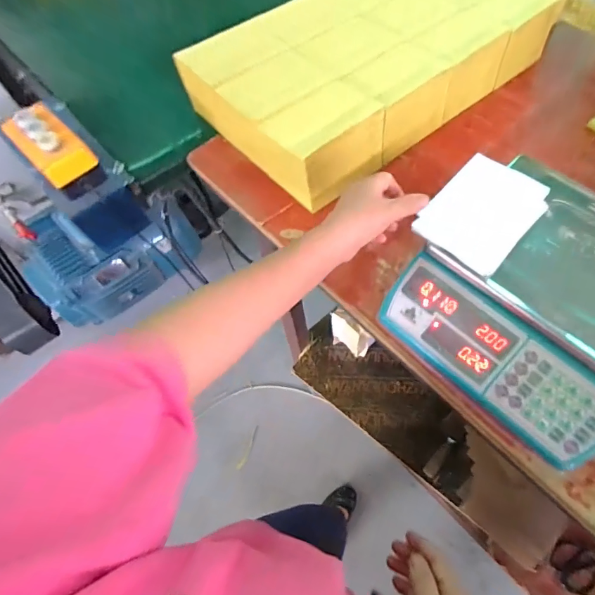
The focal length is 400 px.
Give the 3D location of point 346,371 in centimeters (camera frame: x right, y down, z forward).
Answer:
(13.8, 20.2, 104.7)

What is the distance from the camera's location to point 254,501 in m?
1.254

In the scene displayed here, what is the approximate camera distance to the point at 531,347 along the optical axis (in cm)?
41.9

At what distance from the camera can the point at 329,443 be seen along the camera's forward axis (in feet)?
4.243

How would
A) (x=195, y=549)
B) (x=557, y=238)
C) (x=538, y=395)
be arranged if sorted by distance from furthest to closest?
(x=557, y=238)
(x=538, y=395)
(x=195, y=549)

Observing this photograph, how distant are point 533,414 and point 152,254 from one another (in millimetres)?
1168

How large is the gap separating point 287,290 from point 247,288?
0.042 m

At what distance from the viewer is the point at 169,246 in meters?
1.272

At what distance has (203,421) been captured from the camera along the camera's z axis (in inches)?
50.08

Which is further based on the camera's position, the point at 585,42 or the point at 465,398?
the point at 585,42

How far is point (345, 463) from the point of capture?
1.258 metres

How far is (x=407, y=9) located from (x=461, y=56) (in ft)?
0.589

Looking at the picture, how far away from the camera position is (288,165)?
0.600 metres

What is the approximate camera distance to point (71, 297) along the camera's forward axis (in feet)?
3.999

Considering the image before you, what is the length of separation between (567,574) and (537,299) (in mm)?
730

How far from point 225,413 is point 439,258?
101.5cm

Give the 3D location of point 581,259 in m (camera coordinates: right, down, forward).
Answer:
(0.348, -0.046, 0.441)

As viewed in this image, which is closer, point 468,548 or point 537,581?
point 537,581

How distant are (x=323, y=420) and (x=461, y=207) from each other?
98.5 cm

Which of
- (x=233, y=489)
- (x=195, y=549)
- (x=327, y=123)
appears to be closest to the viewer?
(x=195, y=549)

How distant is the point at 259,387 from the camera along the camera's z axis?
132.4 centimetres

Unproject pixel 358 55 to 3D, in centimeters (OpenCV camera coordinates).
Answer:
(11.0, -41.3, 68.5)
